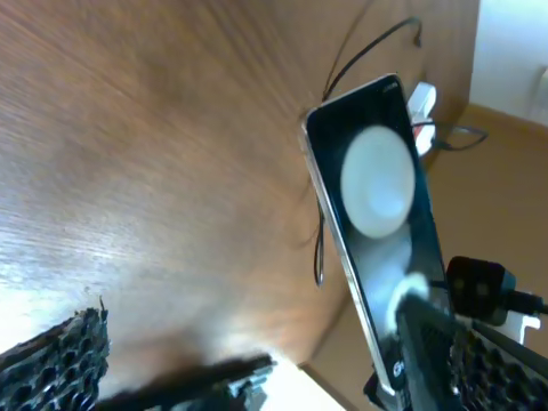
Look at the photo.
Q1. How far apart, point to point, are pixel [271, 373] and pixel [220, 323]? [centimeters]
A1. 22.2

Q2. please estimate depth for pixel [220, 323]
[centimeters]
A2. 45.4

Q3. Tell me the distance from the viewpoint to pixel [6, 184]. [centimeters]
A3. 19.4

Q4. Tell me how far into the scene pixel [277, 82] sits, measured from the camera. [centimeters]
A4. 32.1

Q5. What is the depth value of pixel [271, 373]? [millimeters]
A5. 618

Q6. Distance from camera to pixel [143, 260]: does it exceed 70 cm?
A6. No.

